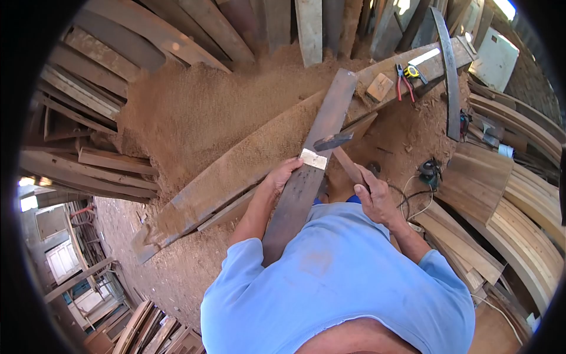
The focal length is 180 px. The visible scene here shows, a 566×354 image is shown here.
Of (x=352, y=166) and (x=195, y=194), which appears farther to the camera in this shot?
(x=195, y=194)

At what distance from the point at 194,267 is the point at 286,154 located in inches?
71.22

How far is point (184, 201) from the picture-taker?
30.19 inches

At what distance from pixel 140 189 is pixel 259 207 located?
1.567 m

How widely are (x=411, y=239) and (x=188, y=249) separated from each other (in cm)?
202.5

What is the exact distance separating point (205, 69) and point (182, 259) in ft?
6.390

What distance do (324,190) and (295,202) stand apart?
84.9cm

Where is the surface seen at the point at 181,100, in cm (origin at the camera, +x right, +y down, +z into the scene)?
(-63.0, -46.0, 77.0)

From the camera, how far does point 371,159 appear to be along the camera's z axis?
127.1 cm

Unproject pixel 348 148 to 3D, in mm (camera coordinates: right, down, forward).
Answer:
(372, -255, 1262)

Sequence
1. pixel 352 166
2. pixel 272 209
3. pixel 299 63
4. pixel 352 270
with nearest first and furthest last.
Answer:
pixel 352 270
pixel 352 166
pixel 272 209
pixel 299 63

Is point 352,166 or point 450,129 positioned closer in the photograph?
point 352,166

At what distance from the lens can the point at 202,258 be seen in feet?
5.321

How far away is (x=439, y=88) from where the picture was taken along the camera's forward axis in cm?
107.2

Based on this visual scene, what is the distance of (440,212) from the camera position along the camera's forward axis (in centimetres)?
103.8

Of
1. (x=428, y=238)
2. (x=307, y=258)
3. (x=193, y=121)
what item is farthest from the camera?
(x=428, y=238)

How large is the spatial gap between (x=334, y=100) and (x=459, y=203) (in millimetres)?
1182

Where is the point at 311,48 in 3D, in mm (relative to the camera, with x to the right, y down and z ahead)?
(85, -784, 837)

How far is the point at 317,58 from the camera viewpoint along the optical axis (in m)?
0.919

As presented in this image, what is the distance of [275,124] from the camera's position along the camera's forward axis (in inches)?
26.99

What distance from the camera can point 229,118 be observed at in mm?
906

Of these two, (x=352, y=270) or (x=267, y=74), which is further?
(x=267, y=74)

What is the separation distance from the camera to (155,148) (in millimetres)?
875
